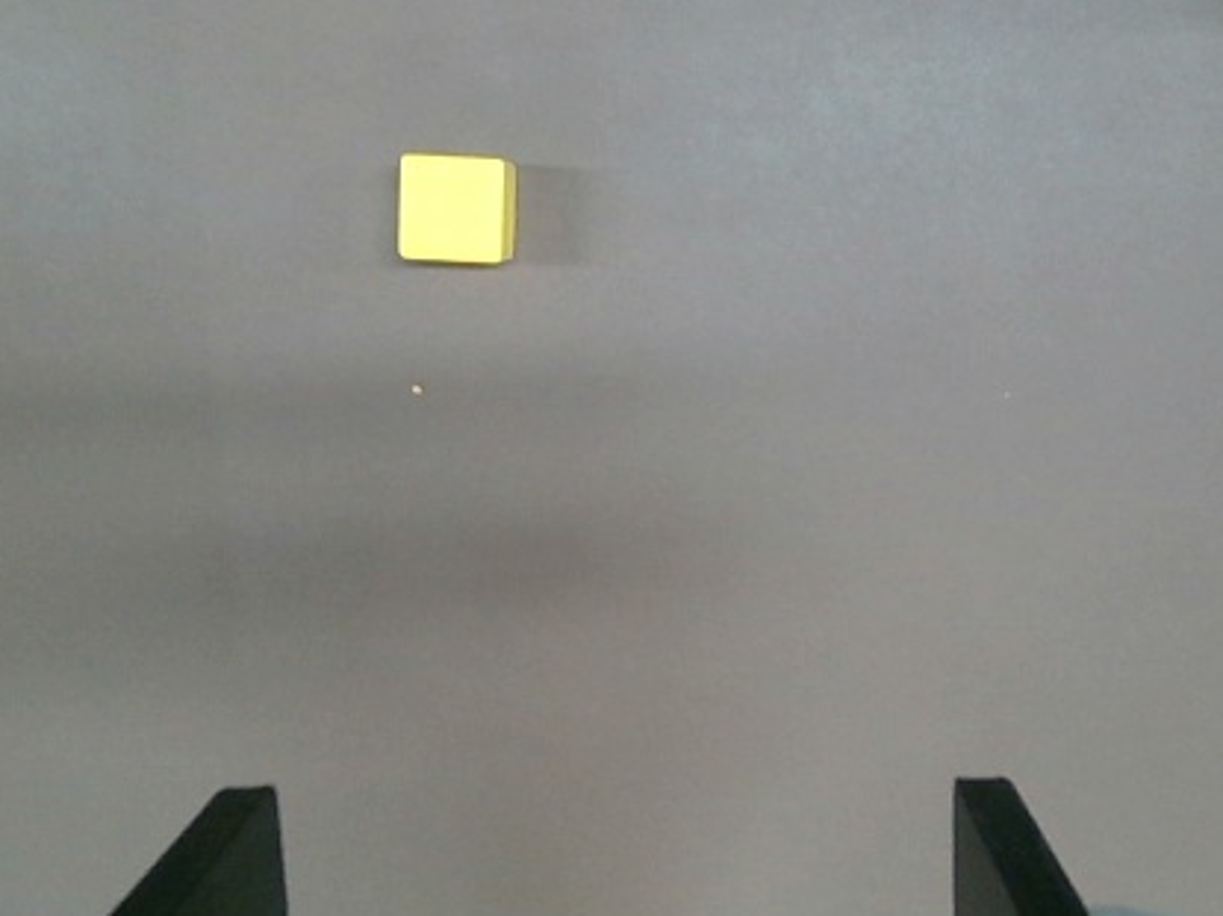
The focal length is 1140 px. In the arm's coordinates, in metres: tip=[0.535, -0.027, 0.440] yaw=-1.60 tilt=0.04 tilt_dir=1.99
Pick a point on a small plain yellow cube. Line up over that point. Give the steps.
Small plain yellow cube: pixel (455, 198)
Where the gripper would land: (697, 388)
Error right in the picture ≈ -0.113 m
Error up in the picture ≈ 0.098 m
Picture right, in the arm's axes = (cos(yaw), sin(yaw)) = (cos(-1.60), sin(-1.60)) = (-0.029, -1.000)
Picture up, in the arm's axes = (-sin(yaw), cos(yaw)) = (1.000, -0.029)
Move = error right × picture right + error up × picture up = -0.113 × (-0.029, -1.000) + 0.098 × (1.000, -0.029) = (0.101, 0.110) m
Target = tip + move = (0.535, -0.027) + (0.101, 0.110) = (0.636, 0.083) m
Length of the move = √(0.101² + 0.110²) = 0.149 m
Lined up already (within 0.02 m)? 0.149 ≥ 0.02, so no
